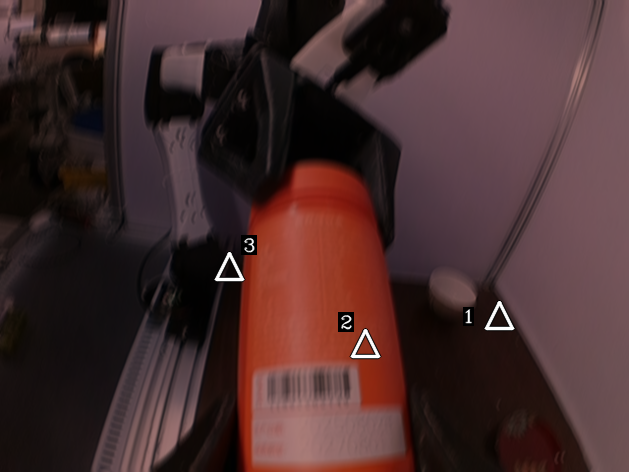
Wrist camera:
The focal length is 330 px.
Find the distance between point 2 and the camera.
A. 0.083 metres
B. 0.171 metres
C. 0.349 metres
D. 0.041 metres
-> A
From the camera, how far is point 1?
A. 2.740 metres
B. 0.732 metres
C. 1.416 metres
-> B
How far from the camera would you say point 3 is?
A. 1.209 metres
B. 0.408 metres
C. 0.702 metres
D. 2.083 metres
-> C
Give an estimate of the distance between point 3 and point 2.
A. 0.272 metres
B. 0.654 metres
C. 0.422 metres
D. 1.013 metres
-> B
